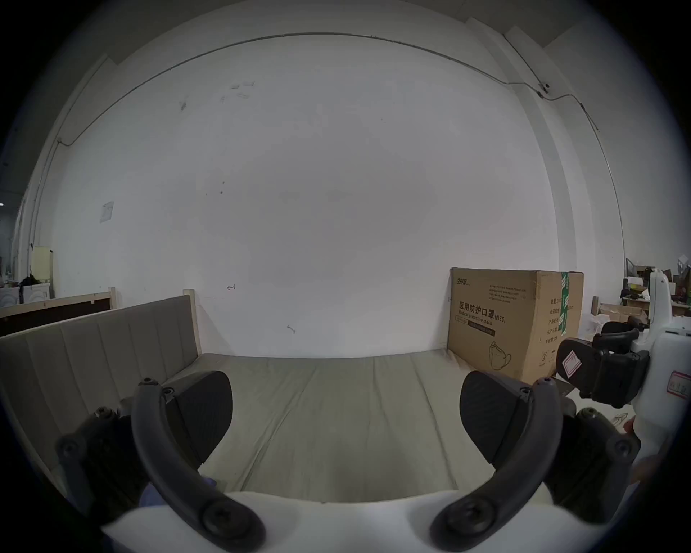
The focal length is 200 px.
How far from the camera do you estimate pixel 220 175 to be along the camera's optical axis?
97.9cm

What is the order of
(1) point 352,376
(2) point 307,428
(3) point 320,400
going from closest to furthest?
(2) point 307,428
(3) point 320,400
(1) point 352,376

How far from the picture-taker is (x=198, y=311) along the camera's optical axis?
1003mm

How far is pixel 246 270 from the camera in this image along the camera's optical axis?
3.362 ft

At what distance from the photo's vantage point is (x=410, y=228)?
109.7cm

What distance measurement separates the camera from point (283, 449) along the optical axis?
0.416 m

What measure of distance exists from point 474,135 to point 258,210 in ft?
5.273

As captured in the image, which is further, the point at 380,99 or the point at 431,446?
the point at 380,99

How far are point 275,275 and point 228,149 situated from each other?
0.862 metres

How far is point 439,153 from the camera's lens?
1087mm

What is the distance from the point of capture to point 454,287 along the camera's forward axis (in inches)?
43.99

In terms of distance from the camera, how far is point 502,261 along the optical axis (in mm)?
1148

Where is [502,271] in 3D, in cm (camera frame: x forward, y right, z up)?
(72.1, 67.9, 2.5)

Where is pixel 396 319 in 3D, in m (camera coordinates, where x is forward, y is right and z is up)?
(1.110, 0.283, -0.234)

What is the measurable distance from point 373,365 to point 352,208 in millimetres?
827

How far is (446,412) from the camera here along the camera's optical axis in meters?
0.551

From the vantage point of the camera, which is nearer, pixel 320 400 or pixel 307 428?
pixel 307 428

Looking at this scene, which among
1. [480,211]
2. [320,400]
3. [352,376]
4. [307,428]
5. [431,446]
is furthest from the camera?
[480,211]

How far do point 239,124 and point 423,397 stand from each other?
70.25 inches

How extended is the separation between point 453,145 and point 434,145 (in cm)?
16.2

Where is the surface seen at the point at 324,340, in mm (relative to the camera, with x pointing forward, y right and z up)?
(1077, -116, -340)

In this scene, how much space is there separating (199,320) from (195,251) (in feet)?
1.347
